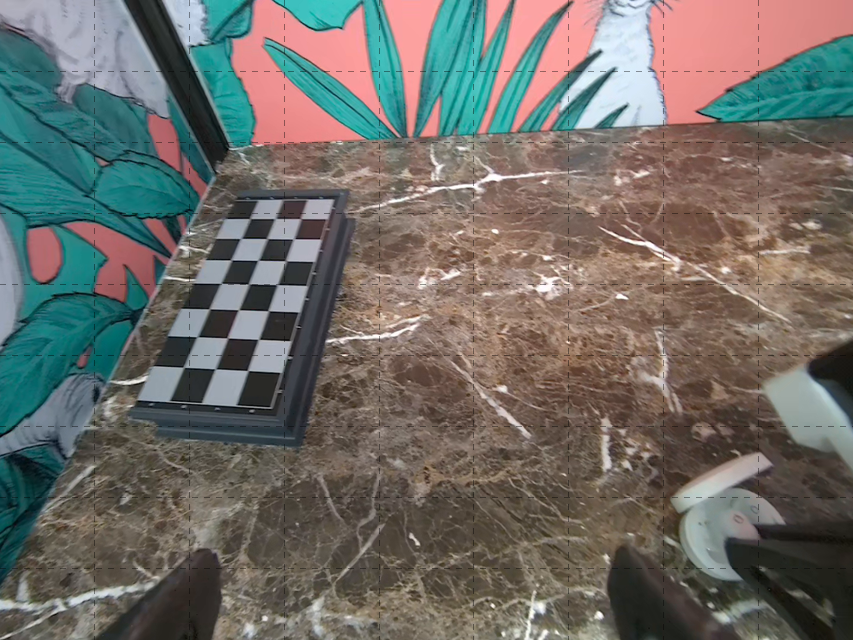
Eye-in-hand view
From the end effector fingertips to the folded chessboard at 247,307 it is 29.7 cm.
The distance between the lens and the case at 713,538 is 23.7 cm.
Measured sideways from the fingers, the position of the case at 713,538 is 18.4 cm to the right.
